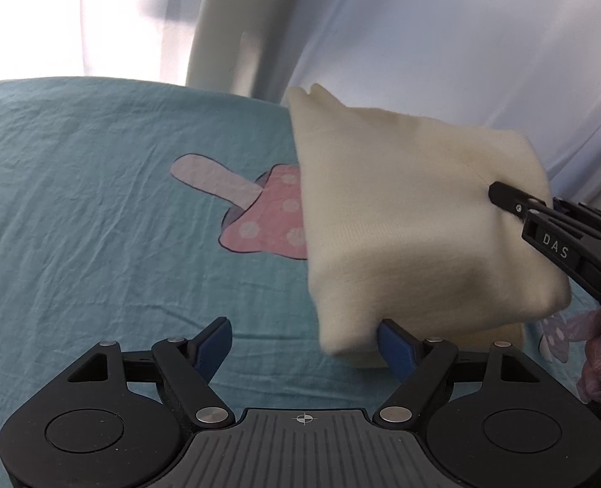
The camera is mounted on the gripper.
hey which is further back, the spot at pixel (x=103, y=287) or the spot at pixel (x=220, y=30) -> the spot at pixel (x=220, y=30)
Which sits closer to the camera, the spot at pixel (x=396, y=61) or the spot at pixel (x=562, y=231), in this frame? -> the spot at pixel (x=562, y=231)
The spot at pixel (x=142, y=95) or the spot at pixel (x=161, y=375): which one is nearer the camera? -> the spot at pixel (x=161, y=375)
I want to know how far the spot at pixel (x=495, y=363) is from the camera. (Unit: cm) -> 8 centimetres
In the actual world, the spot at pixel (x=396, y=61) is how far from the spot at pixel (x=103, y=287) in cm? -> 45 centimetres
